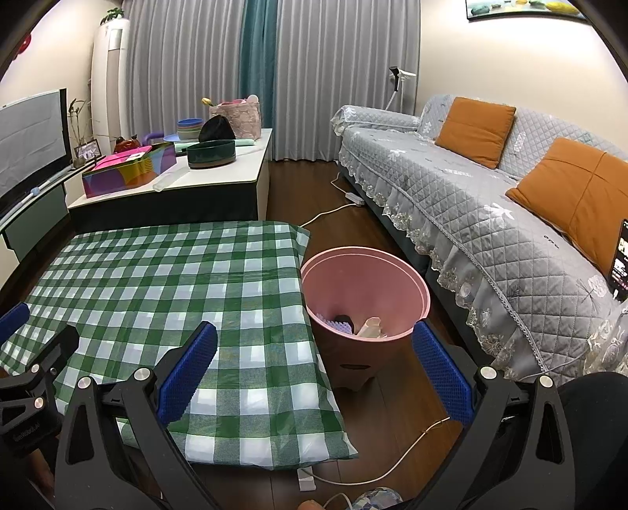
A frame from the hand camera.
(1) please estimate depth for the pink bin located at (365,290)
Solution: 57.2 cm
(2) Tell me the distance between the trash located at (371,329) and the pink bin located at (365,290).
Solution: 9.5 cm
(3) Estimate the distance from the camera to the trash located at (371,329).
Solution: 55.3 cm
